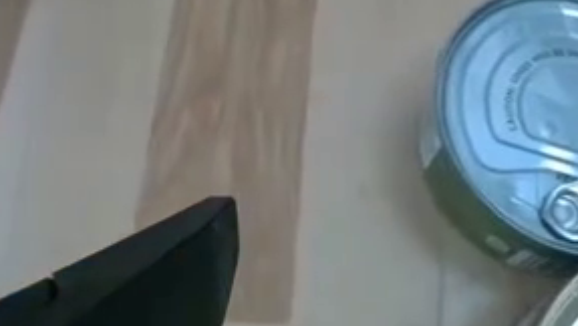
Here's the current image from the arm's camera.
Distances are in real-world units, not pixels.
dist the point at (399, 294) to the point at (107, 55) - 117 mm
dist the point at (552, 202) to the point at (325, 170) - 70 mm
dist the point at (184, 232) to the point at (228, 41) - 135 mm
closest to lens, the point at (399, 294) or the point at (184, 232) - the point at (184, 232)
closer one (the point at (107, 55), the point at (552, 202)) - the point at (552, 202)
